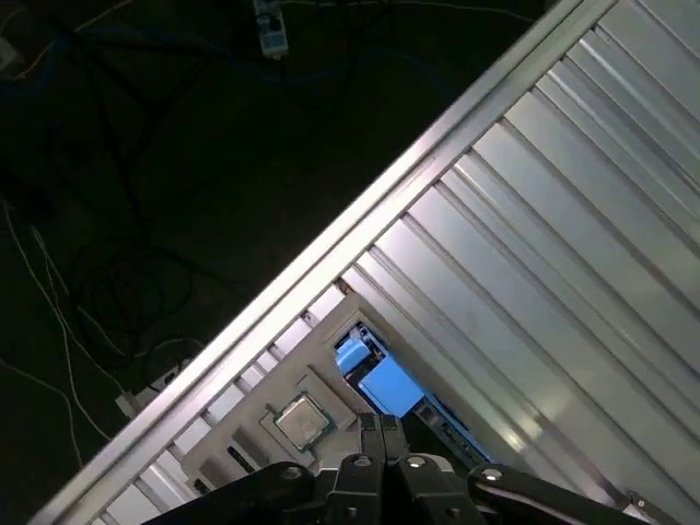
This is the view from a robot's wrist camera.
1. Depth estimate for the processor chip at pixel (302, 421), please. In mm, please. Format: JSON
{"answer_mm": 344}
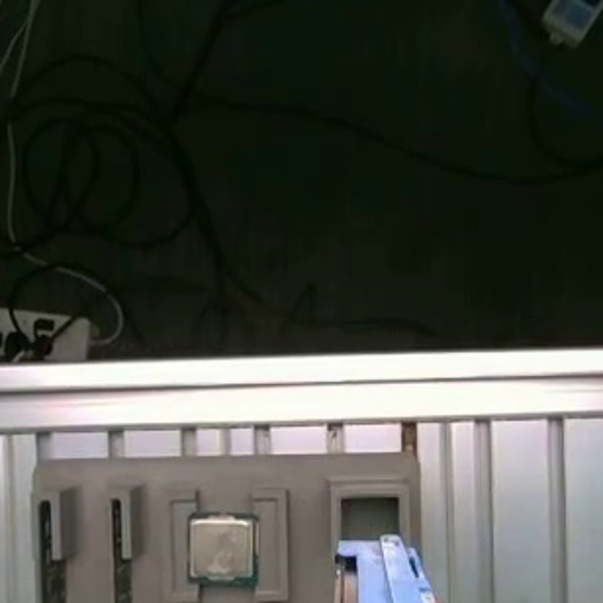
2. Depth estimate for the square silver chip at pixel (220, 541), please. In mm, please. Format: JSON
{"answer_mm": 399}
